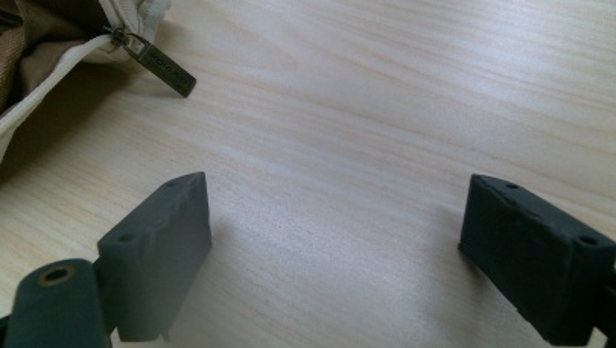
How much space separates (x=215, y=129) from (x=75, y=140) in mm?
53

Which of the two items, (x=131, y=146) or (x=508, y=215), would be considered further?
(x=131, y=146)

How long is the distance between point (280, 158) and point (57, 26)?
8.2 cm

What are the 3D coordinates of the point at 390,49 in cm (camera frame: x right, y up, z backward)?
(3.7, 5.6, -14.9)

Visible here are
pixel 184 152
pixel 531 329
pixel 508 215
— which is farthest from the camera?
pixel 184 152

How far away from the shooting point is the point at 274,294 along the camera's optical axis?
99 millimetres

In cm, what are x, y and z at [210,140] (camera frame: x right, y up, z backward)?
(-3.7, 1.3, -12.5)

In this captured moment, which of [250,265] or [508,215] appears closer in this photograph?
[508,215]

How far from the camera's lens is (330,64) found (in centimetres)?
14.4

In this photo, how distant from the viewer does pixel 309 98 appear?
0.443ft

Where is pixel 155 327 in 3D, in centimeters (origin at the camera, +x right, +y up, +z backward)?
(-2.9, -2.9, -6.3)

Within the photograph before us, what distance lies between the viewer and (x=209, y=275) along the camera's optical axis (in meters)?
0.101

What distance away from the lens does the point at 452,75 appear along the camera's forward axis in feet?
0.465

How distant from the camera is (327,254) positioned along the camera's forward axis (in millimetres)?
105

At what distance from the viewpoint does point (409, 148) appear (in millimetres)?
124

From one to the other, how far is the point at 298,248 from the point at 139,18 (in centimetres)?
10.3

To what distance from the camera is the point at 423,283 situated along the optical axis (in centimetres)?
10.1

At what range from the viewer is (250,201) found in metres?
0.113

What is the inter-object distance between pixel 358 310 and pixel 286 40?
118mm

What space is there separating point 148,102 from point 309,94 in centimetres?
6.6

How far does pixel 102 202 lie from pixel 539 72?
182 millimetres

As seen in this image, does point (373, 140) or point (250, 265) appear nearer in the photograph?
point (250, 265)

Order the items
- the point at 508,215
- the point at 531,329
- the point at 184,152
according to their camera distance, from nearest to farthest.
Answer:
the point at 508,215, the point at 531,329, the point at 184,152
